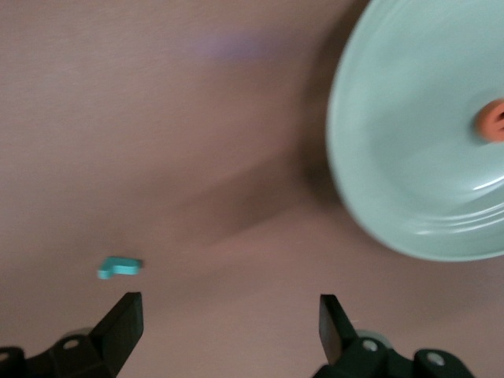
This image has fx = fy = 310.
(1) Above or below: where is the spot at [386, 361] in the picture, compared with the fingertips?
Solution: below
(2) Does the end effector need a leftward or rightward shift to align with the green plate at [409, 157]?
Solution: right
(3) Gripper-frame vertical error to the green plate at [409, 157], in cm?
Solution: up: 7.6 cm
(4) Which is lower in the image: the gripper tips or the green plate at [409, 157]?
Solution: the gripper tips
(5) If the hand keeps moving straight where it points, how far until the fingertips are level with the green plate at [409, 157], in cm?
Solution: 4.1 cm
